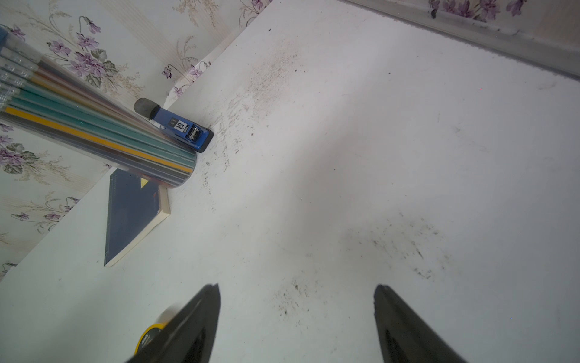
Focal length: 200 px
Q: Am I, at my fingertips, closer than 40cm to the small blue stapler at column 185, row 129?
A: yes
